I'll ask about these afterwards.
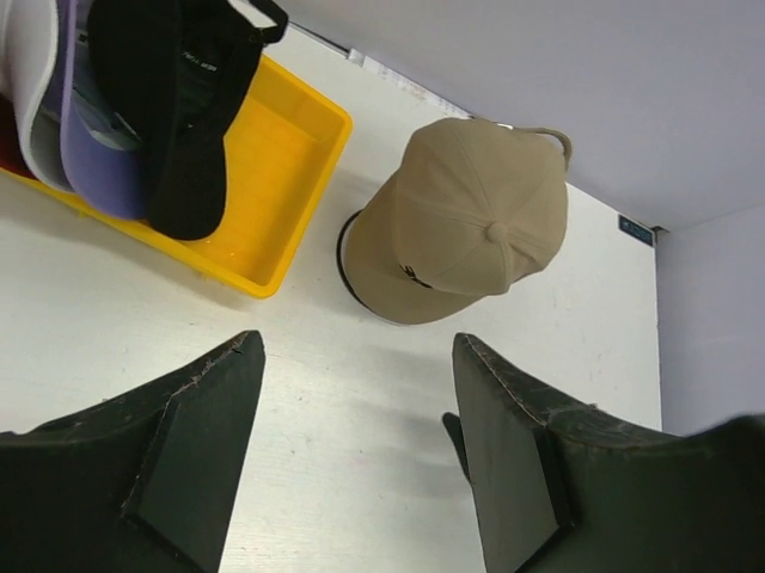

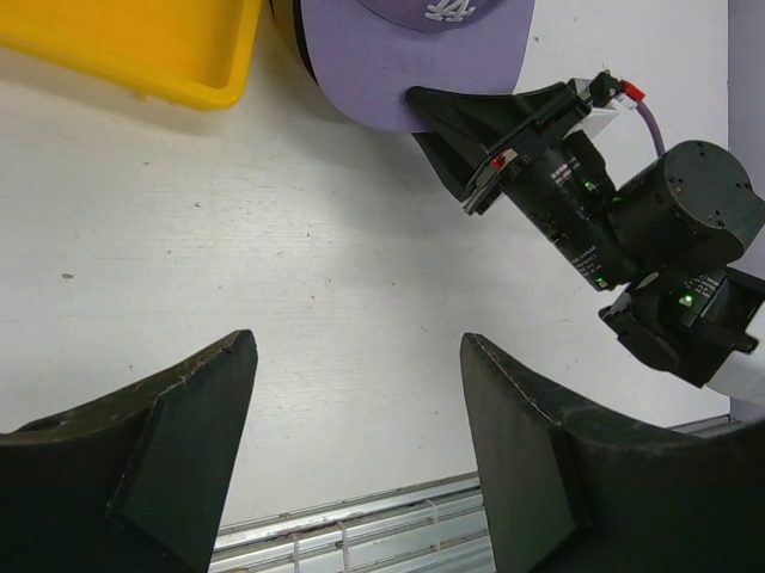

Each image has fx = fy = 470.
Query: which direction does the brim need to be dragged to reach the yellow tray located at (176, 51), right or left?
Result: Left
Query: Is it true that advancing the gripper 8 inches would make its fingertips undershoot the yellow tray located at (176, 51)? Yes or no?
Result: Yes
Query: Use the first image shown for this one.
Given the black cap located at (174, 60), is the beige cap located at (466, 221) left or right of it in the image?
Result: Right
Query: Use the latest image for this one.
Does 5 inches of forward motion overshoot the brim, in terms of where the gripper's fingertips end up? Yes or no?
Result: No
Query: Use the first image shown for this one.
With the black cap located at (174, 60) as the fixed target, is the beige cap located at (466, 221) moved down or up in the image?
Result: Up
